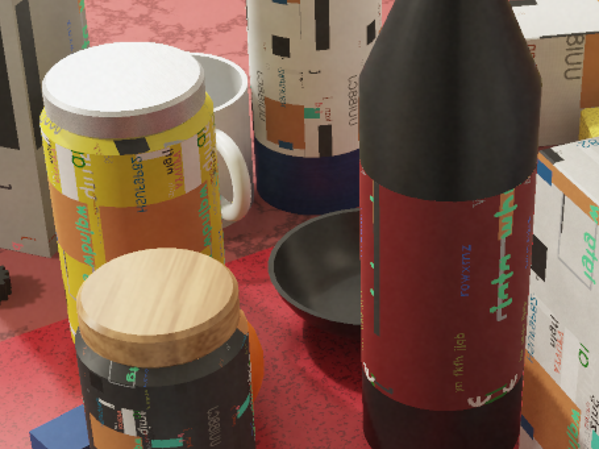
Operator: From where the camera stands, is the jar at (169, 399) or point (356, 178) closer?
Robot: the jar at (169, 399)
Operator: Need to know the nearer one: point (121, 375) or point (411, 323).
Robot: point (121, 375)
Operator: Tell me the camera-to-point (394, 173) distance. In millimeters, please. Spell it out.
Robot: six hundred five millimetres
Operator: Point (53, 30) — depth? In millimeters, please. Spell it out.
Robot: eight hundred twelve millimetres
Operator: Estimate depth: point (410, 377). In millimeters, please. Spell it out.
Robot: six hundred fifty-five millimetres
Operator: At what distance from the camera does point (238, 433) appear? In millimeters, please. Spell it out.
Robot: five hundred seventy-three millimetres
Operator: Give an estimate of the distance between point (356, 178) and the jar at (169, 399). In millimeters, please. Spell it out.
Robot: three hundred fifty-six millimetres
